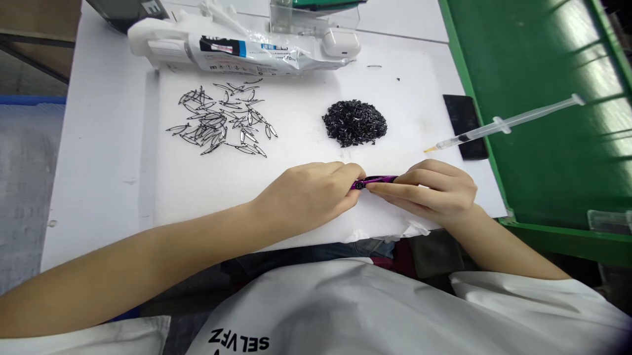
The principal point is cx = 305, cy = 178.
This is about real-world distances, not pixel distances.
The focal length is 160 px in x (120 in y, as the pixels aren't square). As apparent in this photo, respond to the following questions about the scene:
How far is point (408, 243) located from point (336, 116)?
0.810 m

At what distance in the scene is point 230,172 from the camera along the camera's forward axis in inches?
7.03

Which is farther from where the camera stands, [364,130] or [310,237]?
[364,130]

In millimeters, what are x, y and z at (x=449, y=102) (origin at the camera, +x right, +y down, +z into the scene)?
(245, -171, 266)

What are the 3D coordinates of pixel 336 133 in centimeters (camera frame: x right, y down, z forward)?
(4.2, -7.9, 20.7)

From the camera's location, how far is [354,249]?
35.8 cm

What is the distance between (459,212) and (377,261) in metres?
0.288

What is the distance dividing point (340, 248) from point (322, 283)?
11.1 cm

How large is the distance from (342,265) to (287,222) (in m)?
0.255

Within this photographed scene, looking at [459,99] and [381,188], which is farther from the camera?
[459,99]

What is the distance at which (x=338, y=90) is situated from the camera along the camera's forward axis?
0.742 ft

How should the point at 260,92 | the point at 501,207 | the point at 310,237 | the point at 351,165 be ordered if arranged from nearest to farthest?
the point at 351,165 → the point at 310,237 → the point at 260,92 → the point at 501,207

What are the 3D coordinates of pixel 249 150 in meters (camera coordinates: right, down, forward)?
(-0.067, -0.045, 0.186)

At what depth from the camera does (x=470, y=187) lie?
13.5 centimetres

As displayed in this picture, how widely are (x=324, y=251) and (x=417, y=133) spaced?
13.70 inches

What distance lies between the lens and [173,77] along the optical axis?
186 millimetres

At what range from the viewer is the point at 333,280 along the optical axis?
0.257 meters

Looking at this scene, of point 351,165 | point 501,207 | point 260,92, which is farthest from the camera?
point 501,207

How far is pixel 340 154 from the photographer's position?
0.211 m

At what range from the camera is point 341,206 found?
145mm

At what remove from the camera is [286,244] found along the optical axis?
0.176 m

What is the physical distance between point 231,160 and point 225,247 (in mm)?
119

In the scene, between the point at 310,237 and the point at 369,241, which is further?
the point at 369,241
